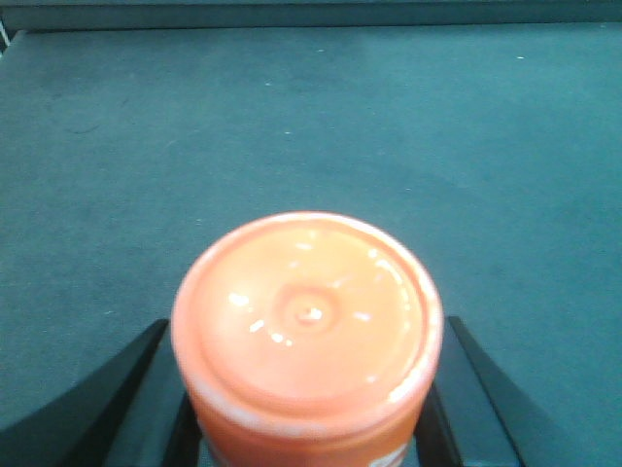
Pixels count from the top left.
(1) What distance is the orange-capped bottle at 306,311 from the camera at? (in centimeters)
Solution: 8.6 centimeters.
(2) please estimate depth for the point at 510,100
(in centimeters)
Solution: 66.4 centimeters.
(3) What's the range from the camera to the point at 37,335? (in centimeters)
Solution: 41.4 centimeters.
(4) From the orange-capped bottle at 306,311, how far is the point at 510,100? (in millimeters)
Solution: 666 millimeters.
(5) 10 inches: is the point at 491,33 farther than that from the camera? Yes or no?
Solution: Yes.
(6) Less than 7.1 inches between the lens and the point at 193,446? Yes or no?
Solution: Yes.
